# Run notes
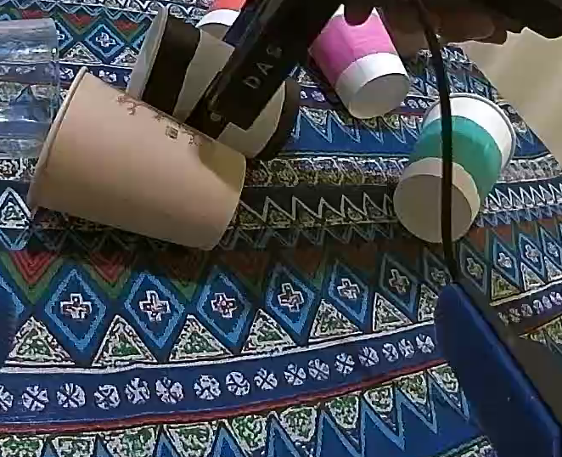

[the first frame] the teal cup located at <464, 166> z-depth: 30.8 cm.
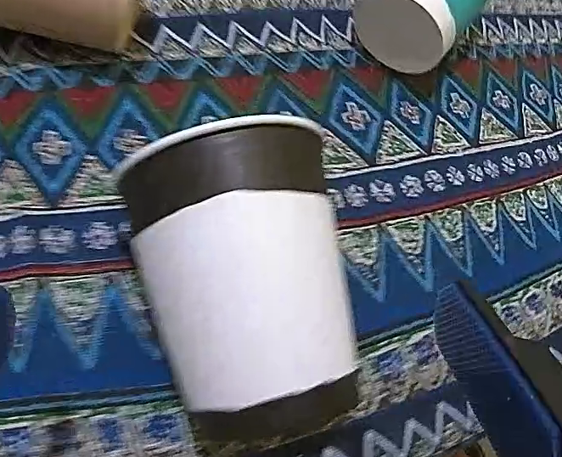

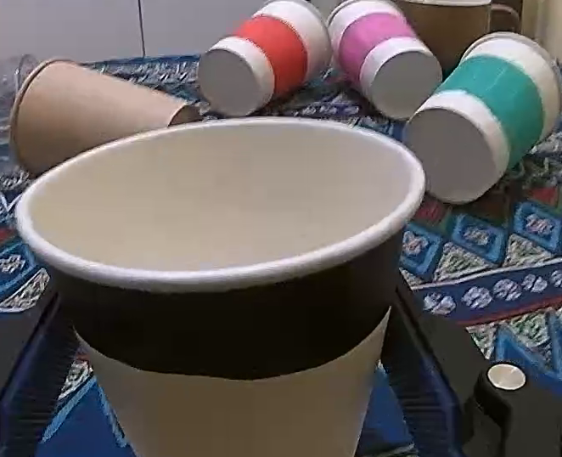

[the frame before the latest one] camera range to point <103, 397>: 17.3 cm.
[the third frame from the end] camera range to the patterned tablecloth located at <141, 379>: 20.8 cm.
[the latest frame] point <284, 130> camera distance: 11.5 cm.
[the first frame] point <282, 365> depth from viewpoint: 24.0 cm.
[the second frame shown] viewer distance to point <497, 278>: 24.1 cm.
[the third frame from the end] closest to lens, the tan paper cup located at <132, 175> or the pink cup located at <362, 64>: The tan paper cup.
